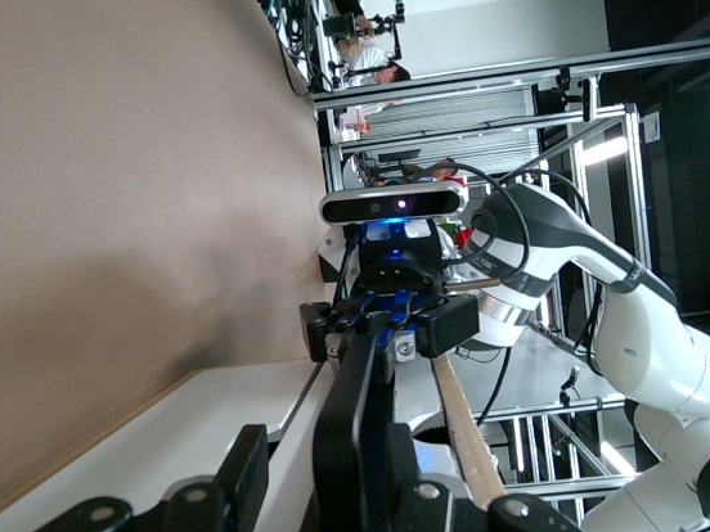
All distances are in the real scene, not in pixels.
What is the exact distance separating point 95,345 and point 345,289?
0.659 ft

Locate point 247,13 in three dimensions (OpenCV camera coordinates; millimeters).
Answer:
(-169, -397, 775)

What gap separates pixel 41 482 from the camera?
0.774 feet

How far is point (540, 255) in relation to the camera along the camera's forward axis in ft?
1.790

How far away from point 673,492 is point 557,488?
4.219 feet

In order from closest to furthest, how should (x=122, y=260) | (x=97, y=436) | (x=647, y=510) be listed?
(x=97, y=436)
(x=122, y=260)
(x=647, y=510)

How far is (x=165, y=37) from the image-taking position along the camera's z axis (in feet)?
1.498

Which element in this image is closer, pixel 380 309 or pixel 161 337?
pixel 380 309

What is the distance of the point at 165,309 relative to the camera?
39.7cm

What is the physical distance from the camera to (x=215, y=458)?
0.241m

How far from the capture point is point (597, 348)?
25.67 inches

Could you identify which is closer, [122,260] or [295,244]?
[122,260]

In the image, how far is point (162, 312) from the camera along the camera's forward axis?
0.394 m

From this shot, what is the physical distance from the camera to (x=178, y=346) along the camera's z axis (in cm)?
41.3

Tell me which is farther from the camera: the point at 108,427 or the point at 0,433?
the point at 108,427

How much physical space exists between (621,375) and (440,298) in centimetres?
37.8

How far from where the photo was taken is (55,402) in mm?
264

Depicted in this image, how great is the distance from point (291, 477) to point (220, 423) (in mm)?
95

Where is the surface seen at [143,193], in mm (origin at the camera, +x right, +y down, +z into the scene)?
(-164, -56, 385)

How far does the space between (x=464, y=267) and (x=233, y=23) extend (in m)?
0.473

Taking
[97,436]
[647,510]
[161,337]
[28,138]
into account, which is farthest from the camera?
[647,510]

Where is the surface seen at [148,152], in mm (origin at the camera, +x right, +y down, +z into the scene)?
(-166, -92, 400)

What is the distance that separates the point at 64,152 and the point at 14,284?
0.092 meters
